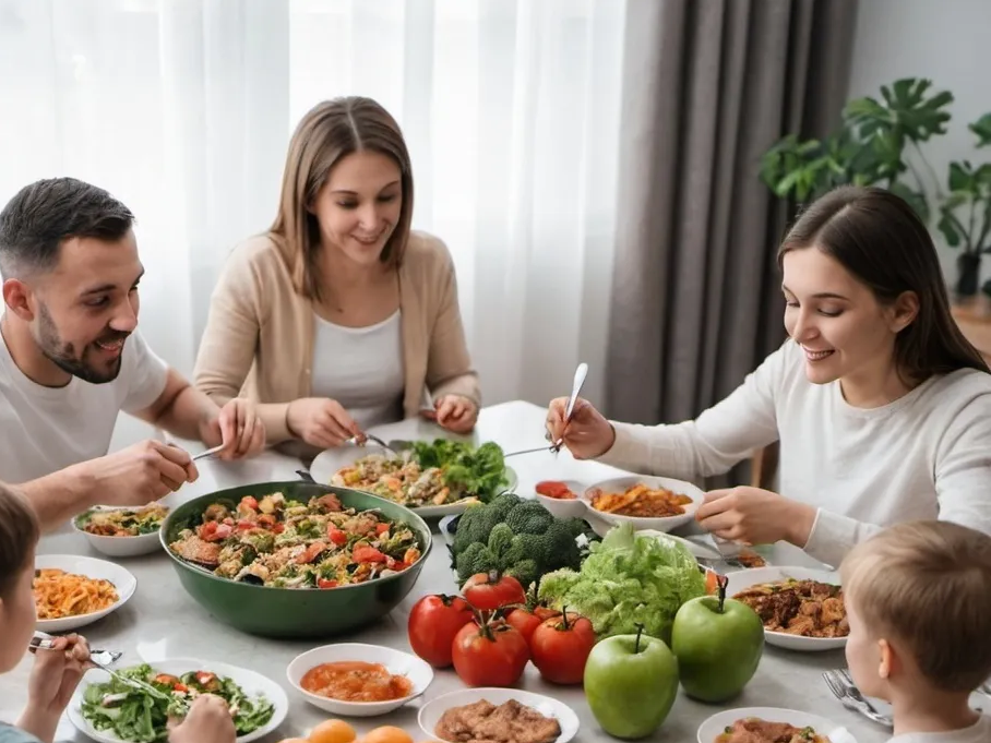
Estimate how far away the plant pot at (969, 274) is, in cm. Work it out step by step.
Edges: (969, 251), (966, 298)
True size ≈ 13.8 cm
Size in pixels = √((969 - 966)² + (298 - 251)²) = 47 px
Focal length ≈ 1370 px
Distance from the camera = focal length × true size / size in pixels = 1370 × 13.8 / 47 = 402.3 cm
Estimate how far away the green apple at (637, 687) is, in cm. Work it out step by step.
Edges: (631, 634), (631, 741)
True size ≈ 13.1 cm
Size in pixels = 741 - 634 = 107 px
Distance from the camera = focal length × true size / size in pixels = 1370 × 13.1 / 107 = 167.7 cm
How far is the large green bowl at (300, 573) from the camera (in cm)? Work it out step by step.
Edges: (161, 542), (431, 542)
True size ≈ 38.0 cm
Size in pixels = 431 - 161 = 270 px
Distance from the camera = focal length × true size / size in pixels = 1370 × 38.0 / 270 = 192.8 cm
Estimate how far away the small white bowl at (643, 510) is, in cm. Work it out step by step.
Edges: (582, 501), (702, 499)
True size ≈ 21.4 cm
Size in pixels = √((702 - 582)² + (501 - 499)²) = 120 px
Distance from the camera = focal length × true size / size in pixels = 1370 × 21.4 / 120 = 244.3 cm
